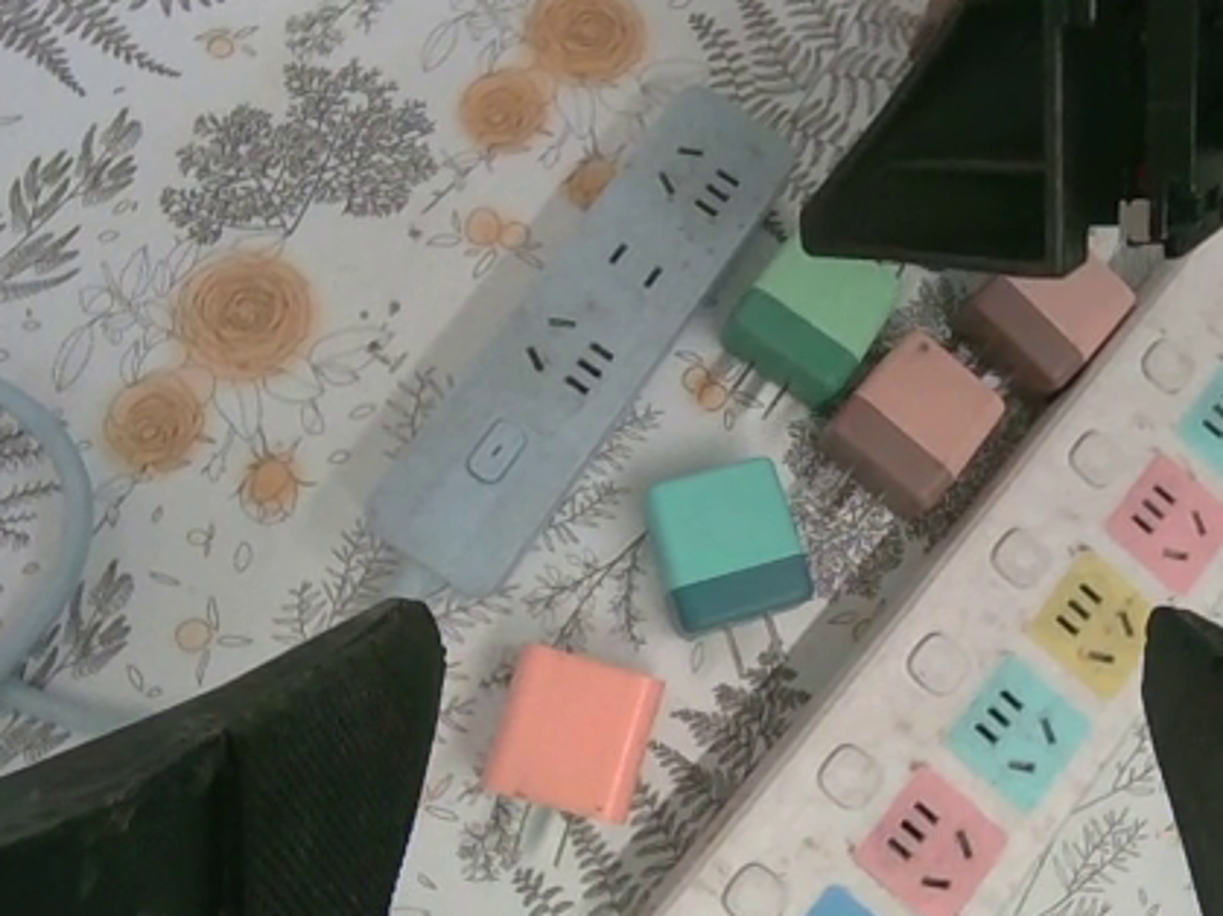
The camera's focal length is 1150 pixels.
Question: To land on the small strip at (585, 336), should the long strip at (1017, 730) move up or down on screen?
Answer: up

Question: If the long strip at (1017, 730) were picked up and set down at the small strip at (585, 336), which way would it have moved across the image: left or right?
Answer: left

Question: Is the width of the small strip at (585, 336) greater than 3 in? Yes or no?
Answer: no

